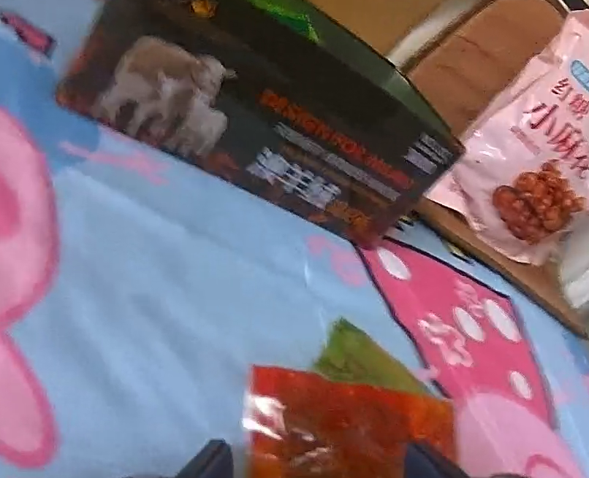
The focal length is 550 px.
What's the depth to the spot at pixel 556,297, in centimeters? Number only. 56.4
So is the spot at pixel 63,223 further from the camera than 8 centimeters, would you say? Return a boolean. true
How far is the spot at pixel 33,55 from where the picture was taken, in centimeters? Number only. 23.9
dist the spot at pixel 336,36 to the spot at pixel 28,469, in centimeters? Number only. 31.1
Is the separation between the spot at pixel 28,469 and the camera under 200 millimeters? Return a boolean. true
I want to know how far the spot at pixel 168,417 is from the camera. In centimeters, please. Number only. 15.5
